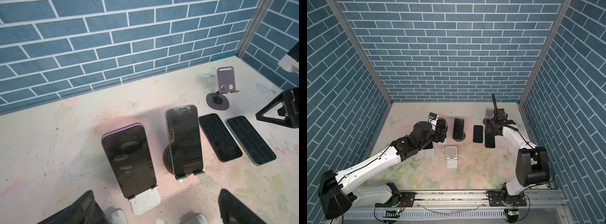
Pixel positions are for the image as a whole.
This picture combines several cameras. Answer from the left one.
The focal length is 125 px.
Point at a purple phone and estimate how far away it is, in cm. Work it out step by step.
Pixel: (129, 161)
Edges: (112, 168), (149, 152)
Size in the image = sqrt((149 - 112)**2 + (168 - 152)**2) = 40 px
Real size ~ 6.9 cm
Distance from the camera = focal length * real size / size in the image = 125 * 6.9 / 40 = 21.6 cm
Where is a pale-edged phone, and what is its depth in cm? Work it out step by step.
Pixel: (184, 141)
Edges: (180, 106), (187, 174)
Size in the image = sqrt((187 - 180)**2 + (174 - 106)**2) = 68 px
Real size ~ 14.5 cm
Distance from the camera = focal length * real size / size in the image = 125 * 14.5 / 68 = 26.7 cm
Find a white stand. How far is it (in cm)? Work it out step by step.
Pixel: (147, 201)
Edges: (132, 208), (159, 194)
Size in the image = sqrt((159 - 132)**2 + (208 - 194)**2) = 30 px
Real size ~ 6.6 cm
Distance from the camera = focal length * real size / size in the image = 125 * 6.6 / 30 = 27.5 cm
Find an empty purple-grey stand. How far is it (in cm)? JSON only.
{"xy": [224, 81], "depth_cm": 40.6}
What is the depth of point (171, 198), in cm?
29.6
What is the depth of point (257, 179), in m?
0.324
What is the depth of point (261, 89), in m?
0.510
